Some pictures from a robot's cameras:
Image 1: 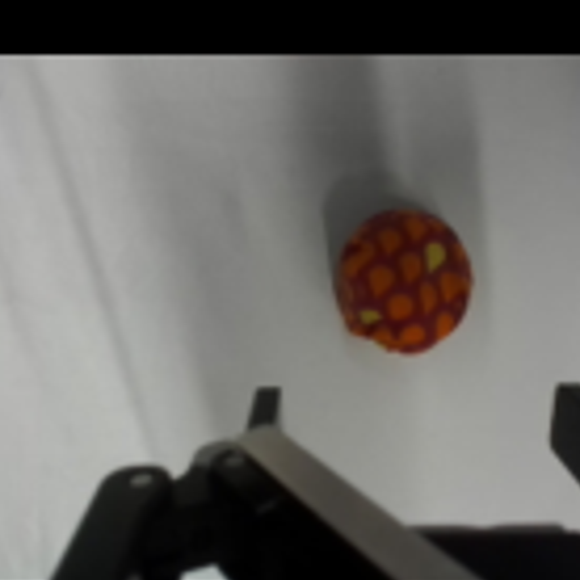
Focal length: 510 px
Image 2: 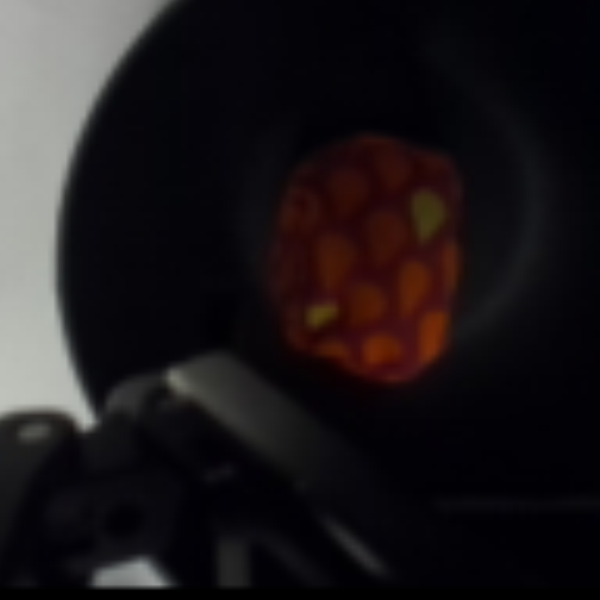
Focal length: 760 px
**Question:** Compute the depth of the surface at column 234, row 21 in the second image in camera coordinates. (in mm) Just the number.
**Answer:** 179

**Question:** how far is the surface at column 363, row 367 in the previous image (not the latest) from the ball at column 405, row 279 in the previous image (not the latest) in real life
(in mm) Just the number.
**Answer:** 78

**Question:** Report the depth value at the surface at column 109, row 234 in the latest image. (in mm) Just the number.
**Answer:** 187

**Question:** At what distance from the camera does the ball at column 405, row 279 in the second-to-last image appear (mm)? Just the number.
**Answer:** 216

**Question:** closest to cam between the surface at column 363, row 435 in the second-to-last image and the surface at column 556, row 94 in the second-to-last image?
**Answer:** surface at column 556, row 94 in the second-to-last image

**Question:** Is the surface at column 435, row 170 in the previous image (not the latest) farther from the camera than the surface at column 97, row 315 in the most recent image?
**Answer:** Yes.

